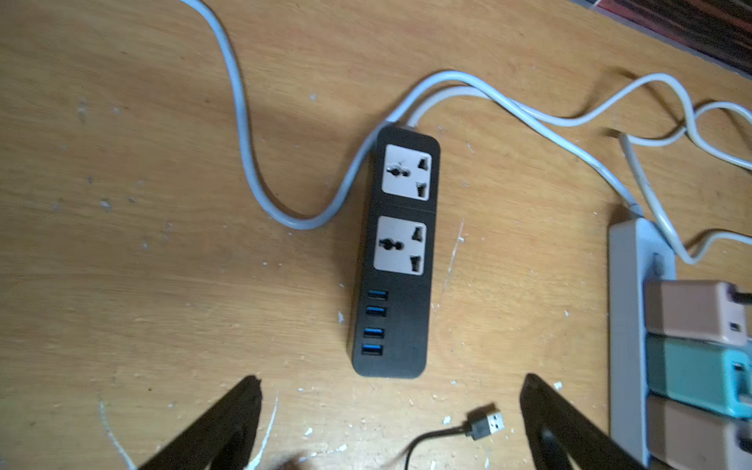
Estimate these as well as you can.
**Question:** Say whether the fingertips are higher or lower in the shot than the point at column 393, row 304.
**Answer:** Lower

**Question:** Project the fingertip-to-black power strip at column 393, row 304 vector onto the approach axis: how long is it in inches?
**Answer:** Approximately 2.8 in

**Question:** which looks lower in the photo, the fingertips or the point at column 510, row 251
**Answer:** The fingertips

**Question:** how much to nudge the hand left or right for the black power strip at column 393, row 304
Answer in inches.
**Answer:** 0.2 in to the right

